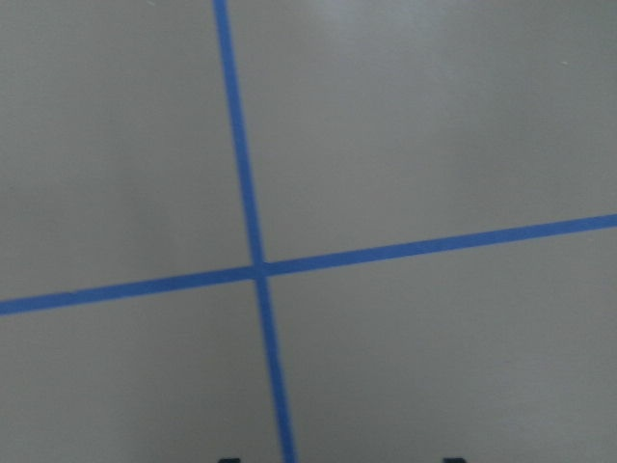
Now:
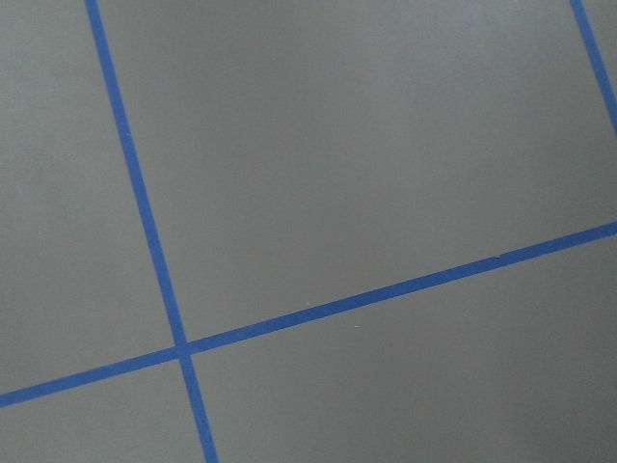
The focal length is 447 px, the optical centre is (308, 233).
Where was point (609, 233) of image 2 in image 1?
[215, 284]
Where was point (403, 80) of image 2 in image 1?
[11, 79]
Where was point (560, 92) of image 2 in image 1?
[190, 118]
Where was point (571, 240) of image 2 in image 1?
[170, 286]
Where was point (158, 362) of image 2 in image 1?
out of view
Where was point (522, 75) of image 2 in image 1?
[149, 93]
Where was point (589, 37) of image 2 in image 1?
[235, 61]
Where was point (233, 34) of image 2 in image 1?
out of view
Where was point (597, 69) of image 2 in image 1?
[237, 99]
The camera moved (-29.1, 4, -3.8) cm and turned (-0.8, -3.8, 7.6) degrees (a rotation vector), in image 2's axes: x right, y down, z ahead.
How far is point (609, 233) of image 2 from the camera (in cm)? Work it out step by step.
In image 1: (215, 284)
Lens distortion: small
Without the rotation = (215, 284) rotated by (0.8, 3.8, -7.6) degrees = (253, 287)
Disparity in x = 253 − 609 = -356 px
Pixels from centre = 253 − 308 = -55 px
Depth = (focal length × move right − pixels from centre × move ahead) ÷ disparity = (447 × (-29.1) − (-55) × (-3.8)) ÷ (-356) = (-13007.7 − 209) ÷ (-356) = -13216.7 ÷ (-356) = 37.1 cm
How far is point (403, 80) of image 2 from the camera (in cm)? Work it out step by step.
In image 1: (11, 79)
Lens distortion: small
Without the rotation = (11, 79) rotated by (0.8, 3.8, -7.6) degrees = (34, 116)
Disparity in x = 34 − 403 = -369 px
Pixels from centre = 34 − 308 = -274 px
Depth = (focal length × move right − pixels from centre × move ahead) ÷ disparity = (447 × (-29.1) − (-274) × (-3.8)) ÷ (-369) = (-13007.7 − 1041.2) ÷ (-369) = -14048.9 ÷ (-369) = 38.1 cm
